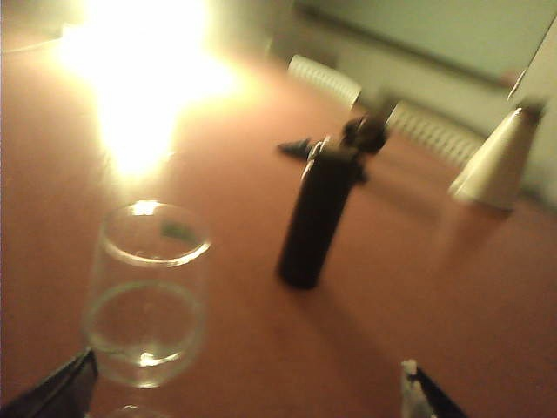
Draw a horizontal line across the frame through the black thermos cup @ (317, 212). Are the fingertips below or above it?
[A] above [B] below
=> [B] below
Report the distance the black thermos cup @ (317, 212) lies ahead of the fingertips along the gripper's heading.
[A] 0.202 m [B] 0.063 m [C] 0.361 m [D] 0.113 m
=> [C] 0.361 m
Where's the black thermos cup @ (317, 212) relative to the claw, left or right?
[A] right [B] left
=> [A] right
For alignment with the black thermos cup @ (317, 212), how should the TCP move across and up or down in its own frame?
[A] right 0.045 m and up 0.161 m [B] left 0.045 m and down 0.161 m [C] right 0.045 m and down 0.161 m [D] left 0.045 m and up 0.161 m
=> [C] right 0.045 m and down 0.161 m
